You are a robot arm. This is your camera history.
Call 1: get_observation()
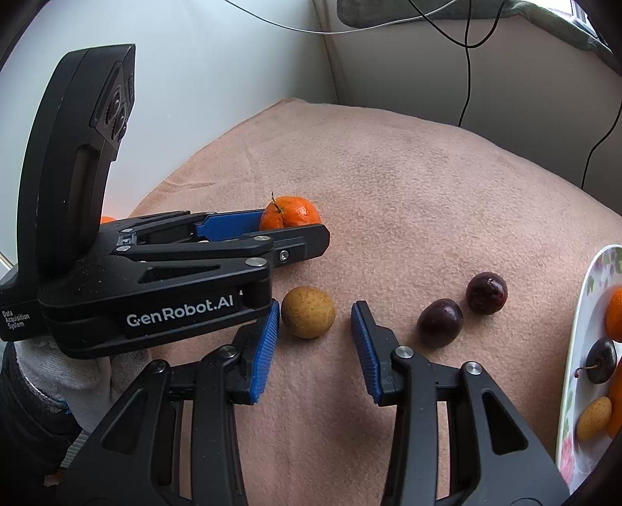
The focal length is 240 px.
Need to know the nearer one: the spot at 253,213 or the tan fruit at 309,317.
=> tan fruit at 309,317
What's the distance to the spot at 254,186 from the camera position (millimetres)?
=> 216
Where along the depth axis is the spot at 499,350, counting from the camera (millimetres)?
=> 88
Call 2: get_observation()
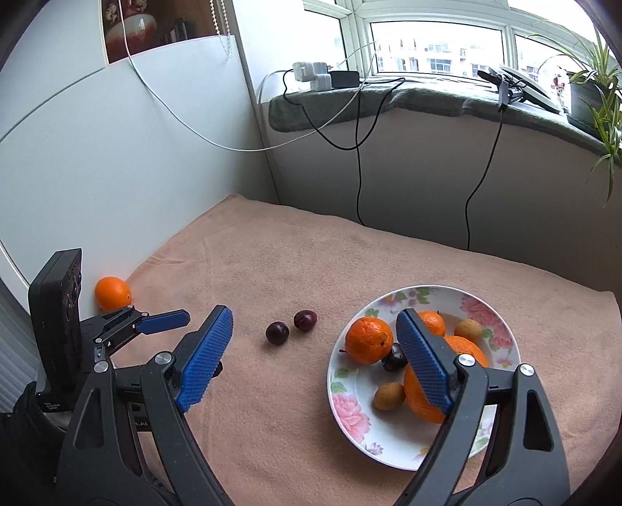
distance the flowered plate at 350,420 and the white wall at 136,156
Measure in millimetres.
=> 490
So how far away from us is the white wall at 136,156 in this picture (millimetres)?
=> 323
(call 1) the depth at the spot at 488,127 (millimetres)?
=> 262
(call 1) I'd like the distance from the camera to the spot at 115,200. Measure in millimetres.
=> 220
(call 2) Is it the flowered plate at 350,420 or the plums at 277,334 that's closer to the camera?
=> flowered plate
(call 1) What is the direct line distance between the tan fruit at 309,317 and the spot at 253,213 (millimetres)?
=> 86
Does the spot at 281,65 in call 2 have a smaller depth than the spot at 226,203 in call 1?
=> No.
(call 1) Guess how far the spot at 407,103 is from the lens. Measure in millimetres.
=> 342
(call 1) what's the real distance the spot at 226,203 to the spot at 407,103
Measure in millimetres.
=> 349
